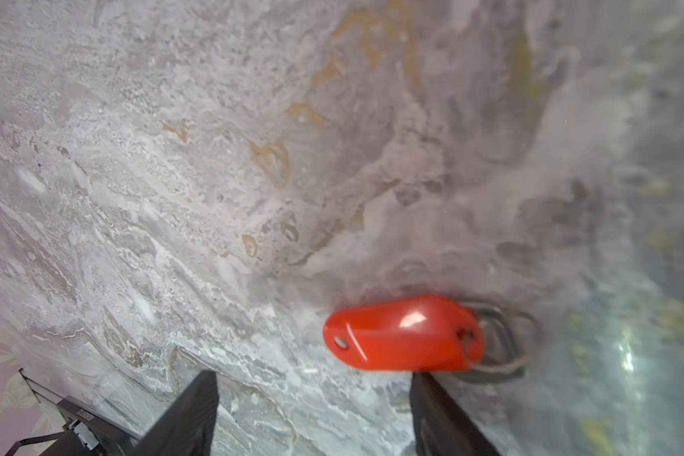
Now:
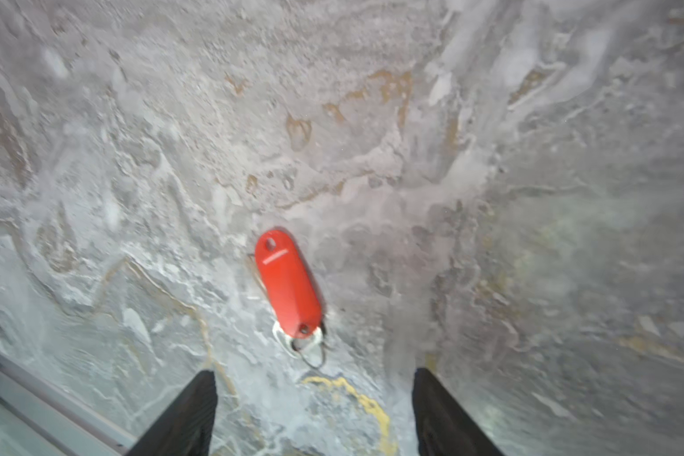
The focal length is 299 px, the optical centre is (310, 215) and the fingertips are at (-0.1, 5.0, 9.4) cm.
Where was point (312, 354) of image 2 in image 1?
[407, 427]
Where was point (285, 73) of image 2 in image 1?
[222, 89]
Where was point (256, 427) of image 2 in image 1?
out of view
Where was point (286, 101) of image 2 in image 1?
[239, 127]
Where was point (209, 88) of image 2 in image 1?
[154, 147]
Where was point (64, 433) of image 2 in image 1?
out of view
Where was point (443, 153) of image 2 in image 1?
[516, 108]
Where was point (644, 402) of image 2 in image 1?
out of view
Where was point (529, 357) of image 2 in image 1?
out of view
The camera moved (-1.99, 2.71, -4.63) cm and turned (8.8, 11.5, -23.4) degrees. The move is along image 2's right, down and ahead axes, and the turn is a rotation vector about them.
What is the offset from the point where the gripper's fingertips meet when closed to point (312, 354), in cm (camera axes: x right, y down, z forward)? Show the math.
Same point in image 1: (407, 427)
Lens distortion: small
Corrected for the turn = (407, 427) rotated by (-8.8, -11.5, 23.4) degrees = (243, 512)
Shift in y = 512 - 354 = 158 px
Pixels from centre = 512 - 215 = 297 px
Depth = (focal length * move down - pixels from centre * move ahead) / shift = (299 * 2.71 - 297 * (-4.63)) / 158 = (810.29 - (-1375.11)) / 158 = 2185.4 / 158 = 13.8 cm
Right of the camera ~ 0.1 cm
Down from the camera ~ 6.0 cm
Offset = (right, down, depth) - fingertips = (0.1, 6.0, 13.8) - (-0.1, 5.0, 9.4) = (0.2, 1.0, 4.4) cm
Between the fingers? no
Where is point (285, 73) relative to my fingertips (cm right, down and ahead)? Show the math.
Same point in image 1: (222, 89)
Lens distortion: small
Corrected for the turn = (222, 89) rotated by (-8.8, -11.5, 23.4) degrees = (212, 97)
Shift in x = 212 - 285 = -73 px
Pixels from centre = 212 - 310 = -98 px
Depth = (focal length * move right - pixels from centre * move ahead) / shift = (299 * (-1.99) - (-98) * (-4.63)) / (-73) = (-595.01 - 453.74) / (-73) = -1048.75 / (-73) = 14.4 cm
Right of the camera ~ -1.2 cm
Down from the camera ~ -6.4 cm
Offset = (right, down, depth) - fingertips = (-1.2, -6.4, 14.4) - (-0.1, 5.0, 9.4) = (-1.1, -11.4, 5.0) cm
Between the fingers? no
